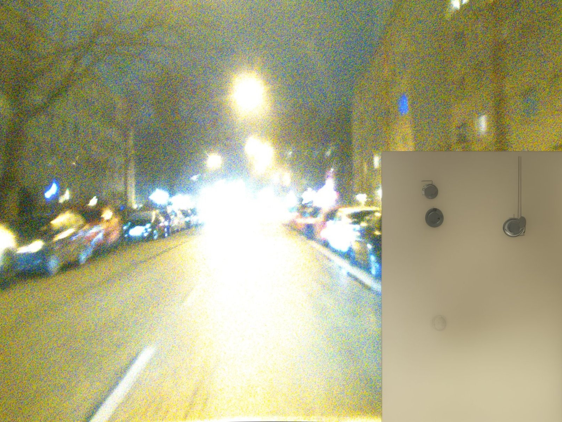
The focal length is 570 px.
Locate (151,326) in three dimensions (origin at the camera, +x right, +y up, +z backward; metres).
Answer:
(-1.64, -1.40, -7.20)

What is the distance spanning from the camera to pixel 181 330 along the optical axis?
7.08m

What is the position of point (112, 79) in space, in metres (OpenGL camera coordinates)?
(-8.10, 6.03, -27.19)

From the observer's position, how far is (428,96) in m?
38.4

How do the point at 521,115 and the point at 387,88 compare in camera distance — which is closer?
the point at 521,115

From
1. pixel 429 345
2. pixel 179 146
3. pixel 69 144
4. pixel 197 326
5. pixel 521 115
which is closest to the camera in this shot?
pixel 429 345

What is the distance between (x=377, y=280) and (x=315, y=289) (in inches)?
65.6

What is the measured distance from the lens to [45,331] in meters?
6.99

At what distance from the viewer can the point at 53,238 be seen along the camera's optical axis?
529 inches

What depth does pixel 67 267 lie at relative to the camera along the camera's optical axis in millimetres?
13585

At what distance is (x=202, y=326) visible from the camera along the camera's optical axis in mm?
7272

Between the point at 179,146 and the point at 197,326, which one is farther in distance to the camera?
the point at 179,146

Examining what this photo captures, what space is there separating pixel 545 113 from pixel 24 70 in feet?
72.5

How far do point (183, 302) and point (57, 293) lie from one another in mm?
2782

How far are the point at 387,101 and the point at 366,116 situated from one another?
1503 cm

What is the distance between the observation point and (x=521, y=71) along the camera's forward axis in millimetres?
26402

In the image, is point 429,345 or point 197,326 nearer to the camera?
point 429,345

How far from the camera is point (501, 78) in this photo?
29.9 metres

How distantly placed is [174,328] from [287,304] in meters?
2.28

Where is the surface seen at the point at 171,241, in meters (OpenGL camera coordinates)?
(-5.30, -1.38, -27.40)

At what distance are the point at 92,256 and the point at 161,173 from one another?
37.8 metres

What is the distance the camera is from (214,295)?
981 cm

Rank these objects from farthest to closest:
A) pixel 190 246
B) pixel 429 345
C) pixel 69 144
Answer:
pixel 69 144, pixel 190 246, pixel 429 345
